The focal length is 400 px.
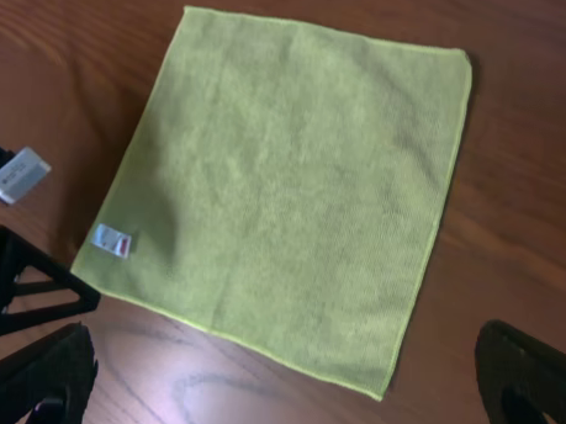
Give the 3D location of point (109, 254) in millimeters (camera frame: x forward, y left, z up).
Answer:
(390, 170, -42)

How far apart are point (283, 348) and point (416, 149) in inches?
8.15

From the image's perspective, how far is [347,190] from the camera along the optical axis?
35.6cm

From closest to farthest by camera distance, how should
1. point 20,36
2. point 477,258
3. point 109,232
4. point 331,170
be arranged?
1. point 477,258
2. point 331,170
3. point 109,232
4. point 20,36

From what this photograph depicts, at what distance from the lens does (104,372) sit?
373 mm

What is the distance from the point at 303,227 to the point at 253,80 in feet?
0.502

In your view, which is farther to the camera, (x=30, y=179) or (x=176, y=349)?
(x=176, y=349)

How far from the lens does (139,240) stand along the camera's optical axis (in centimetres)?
38.6

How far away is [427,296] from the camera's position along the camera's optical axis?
330 millimetres

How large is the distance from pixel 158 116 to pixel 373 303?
0.275m

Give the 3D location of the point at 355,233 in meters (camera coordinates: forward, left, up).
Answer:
(0.348, -0.063, -0.019)

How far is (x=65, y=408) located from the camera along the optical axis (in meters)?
0.084

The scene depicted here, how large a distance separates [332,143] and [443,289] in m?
0.156

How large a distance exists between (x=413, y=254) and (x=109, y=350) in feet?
0.958

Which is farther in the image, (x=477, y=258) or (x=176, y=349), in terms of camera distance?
(x=176, y=349)

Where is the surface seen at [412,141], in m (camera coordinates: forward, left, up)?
(0.351, -0.114, 0.062)

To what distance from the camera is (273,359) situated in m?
0.345

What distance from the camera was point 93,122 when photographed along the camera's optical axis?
0.418 meters

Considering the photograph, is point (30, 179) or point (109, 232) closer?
point (30, 179)

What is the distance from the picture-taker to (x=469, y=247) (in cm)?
32.9

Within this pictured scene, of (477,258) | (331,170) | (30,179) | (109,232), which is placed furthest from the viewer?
(109,232)

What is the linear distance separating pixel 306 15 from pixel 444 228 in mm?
242

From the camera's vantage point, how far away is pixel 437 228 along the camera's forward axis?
33.6 centimetres
